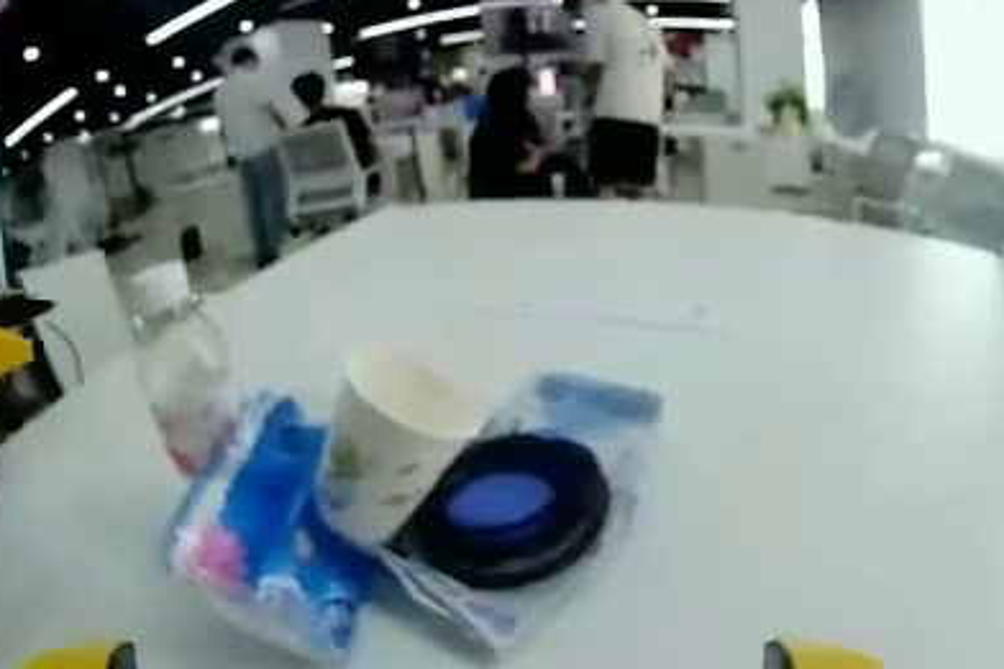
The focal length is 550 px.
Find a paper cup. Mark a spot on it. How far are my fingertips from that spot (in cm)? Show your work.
Where the fingertips would meet: at (488, 637), depth ≈ 12.8 cm
Paper cup: at (400, 421), depth ≈ 24.6 cm
Ahead = object depth - fingertip depth = 24.6 - 12.8 = 11.8 cm
Right of the fingertips ≈ -3.1 cm
Down from the fingertips ≈ -5.3 cm
Distance = sqrt(ahead^2 + right^2 + down^2) = sqrt(11.8^2 + (-3.1)^2 + (-5.3)^2) = 13.3 cm
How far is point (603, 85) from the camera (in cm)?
216.8
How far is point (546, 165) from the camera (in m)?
2.397
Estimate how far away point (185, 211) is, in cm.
455.9
